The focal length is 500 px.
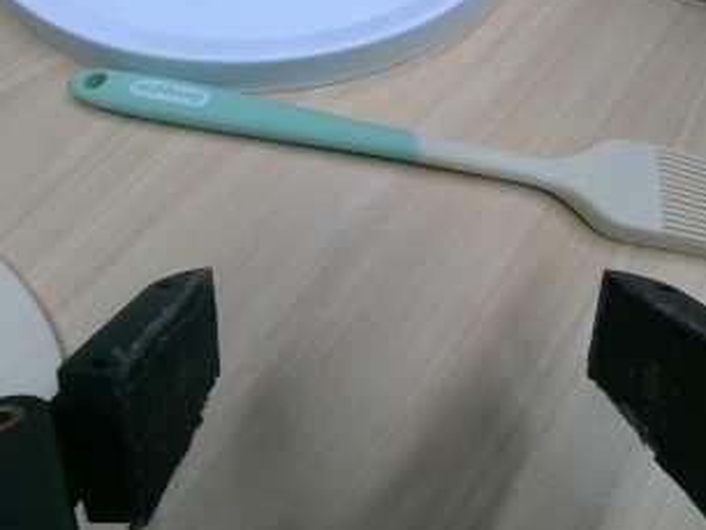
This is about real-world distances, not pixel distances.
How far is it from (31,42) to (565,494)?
0.207m

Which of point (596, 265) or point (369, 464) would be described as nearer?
point (369, 464)

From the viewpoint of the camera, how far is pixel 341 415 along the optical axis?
11.7 cm

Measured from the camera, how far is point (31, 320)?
0.125m

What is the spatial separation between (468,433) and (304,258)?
6.0 cm

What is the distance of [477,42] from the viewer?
6.82 inches

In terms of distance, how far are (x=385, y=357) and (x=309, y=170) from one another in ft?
0.195

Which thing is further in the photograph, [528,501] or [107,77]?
[107,77]

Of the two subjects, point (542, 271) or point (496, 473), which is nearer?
point (496, 473)

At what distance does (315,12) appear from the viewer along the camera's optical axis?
0.163 metres

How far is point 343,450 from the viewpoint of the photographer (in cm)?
11.4

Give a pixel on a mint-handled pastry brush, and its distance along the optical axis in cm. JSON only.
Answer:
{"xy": [392, 137], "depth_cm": 14.5}

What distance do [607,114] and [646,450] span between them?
0.103 meters

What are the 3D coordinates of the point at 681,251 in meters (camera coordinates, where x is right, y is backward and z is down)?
(0.091, -0.136, -0.004)

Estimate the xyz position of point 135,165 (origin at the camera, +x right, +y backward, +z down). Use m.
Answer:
(-0.063, -0.147, -0.029)

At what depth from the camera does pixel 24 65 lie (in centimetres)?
16.3

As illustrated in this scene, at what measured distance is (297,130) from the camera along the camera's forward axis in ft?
0.483

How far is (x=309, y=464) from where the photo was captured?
113 mm
